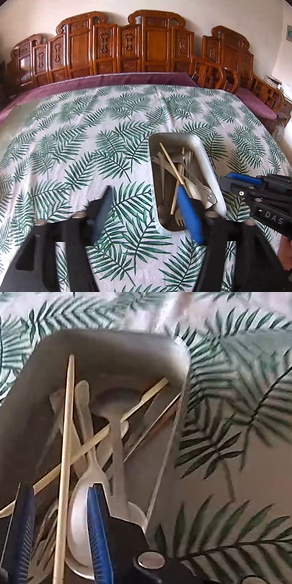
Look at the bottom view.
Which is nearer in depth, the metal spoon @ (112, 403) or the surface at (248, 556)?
the surface at (248, 556)
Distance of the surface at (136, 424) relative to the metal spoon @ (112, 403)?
approx. 3.0 cm
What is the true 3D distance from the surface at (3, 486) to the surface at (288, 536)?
approx. 20.7 cm
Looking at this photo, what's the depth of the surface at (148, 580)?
approx. 7.9 cm
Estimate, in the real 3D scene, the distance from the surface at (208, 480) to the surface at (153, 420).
approx. 6.5 cm
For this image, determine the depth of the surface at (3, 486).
approx. 23.3 cm
